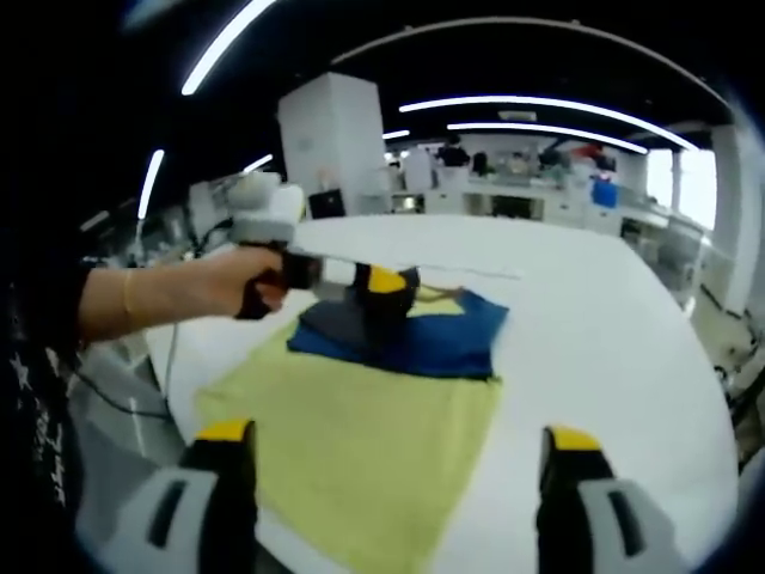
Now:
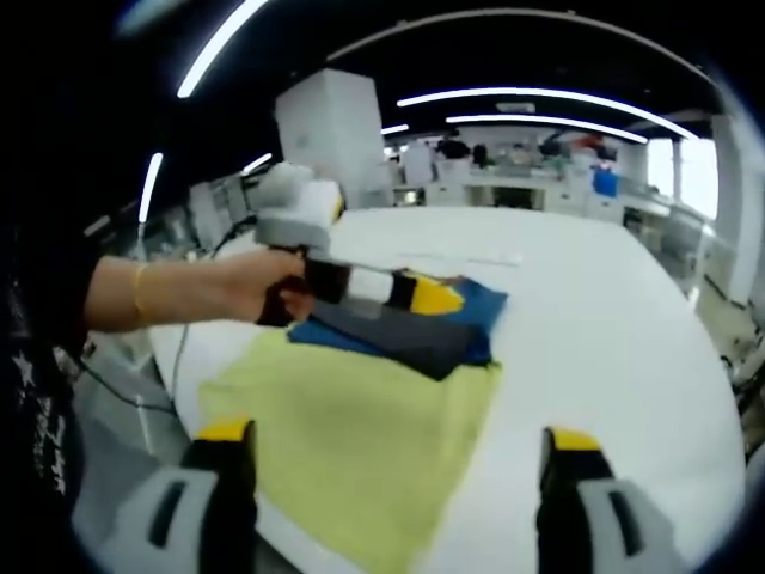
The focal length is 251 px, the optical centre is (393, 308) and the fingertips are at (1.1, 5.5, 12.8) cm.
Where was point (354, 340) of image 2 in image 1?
[354, 351]
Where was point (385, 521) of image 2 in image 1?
[388, 528]
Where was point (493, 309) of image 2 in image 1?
[493, 322]
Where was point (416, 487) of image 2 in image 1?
[418, 496]
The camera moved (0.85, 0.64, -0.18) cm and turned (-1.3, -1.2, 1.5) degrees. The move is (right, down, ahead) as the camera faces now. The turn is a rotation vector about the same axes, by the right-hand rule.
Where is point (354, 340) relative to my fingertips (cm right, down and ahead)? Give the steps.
Match in image 1: (354, 351)
Lens distortion: small
Corrected for the turn = (354, 351) rotated by (1.3, 1.2, -1.5) degrees = (361, 346)
Shift in x = 361 − 354 = 7 px, too small to triangulate
Estimated depth ≈ 34.6 cm
Right of the camera = (x − centre x) × depth / focal length = (354 − 393) × 34.6 / 251 = -5.4 cm
Down from the camera = (y − centre y) × depth / focal length = (340 − 308) × 34.6 / 251 = 4.4 cm
From the fingertips = (right, down, depth) − fingertips = (-5.4, 4.4, 34.6) − (1.1, 5.5, 12.8) = (-6.5, -1.1, 21.8) cm
Would the fingertips close on that exact spot? no
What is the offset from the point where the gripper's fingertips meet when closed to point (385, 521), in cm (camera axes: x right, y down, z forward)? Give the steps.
Match in image 1: (388, 528)
Lens distortion: too large to triangulate
Estimated depth ≈ 14.2 cm
Right of the camera ≈ -0.6 cm
Down from the camera ≈ 16.4 cm
From the fingertips = (right, down, depth) − fingertips = (-0.6, 16.4, 14.2) − (1.1, 5.5, 12.8) = (-1.7, 10.9, 1.4) cm
Would the fingertips close on that exact spot? no
